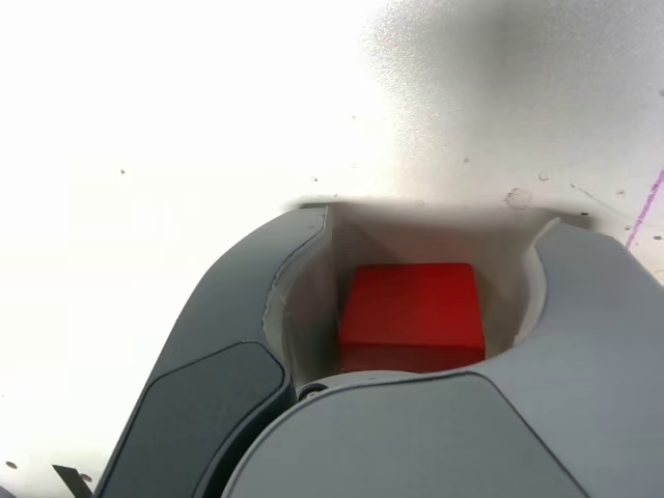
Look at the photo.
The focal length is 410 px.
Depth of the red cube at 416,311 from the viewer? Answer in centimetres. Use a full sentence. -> In this image, the depth of the red cube at 416,311 is roughly 12.0 centimetres.
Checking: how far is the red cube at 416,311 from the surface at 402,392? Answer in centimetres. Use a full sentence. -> Measured in 3D, the distance from the red cube at 416,311 to the surface at 402,392 is 6.2 centimetres.
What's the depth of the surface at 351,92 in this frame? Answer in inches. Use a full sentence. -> From the lens, the surface at 351,92 is about 4.5 inches away.
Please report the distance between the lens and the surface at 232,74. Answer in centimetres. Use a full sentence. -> In this image, the depth of the surface at 232,74 is roughly 11.9 centimetres.
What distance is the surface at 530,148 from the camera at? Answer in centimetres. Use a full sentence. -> The surface at 530,148 appears at a camera distance of 11.3 centimetres.
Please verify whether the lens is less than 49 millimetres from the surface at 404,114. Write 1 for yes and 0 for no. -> 0
